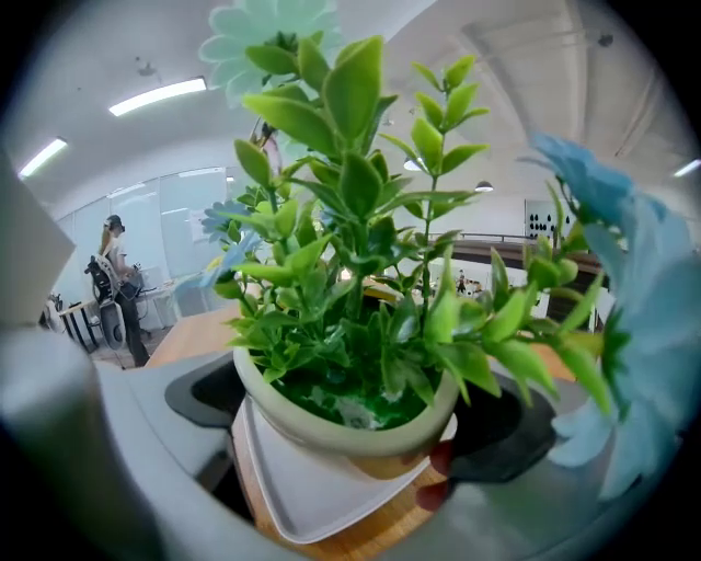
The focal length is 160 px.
greater camera distance (the spot at (470,227), the spot at (217,163)) ... The spot at (470,227).
greater camera distance (the spot at (215,170), the spot at (213,329)) ... The spot at (215,170).
greater camera distance (the spot at (223,344), the spot at (206,259)) ... The spot at (206,259).
the spot at (214,170) observed depth ... 6.3 ft.
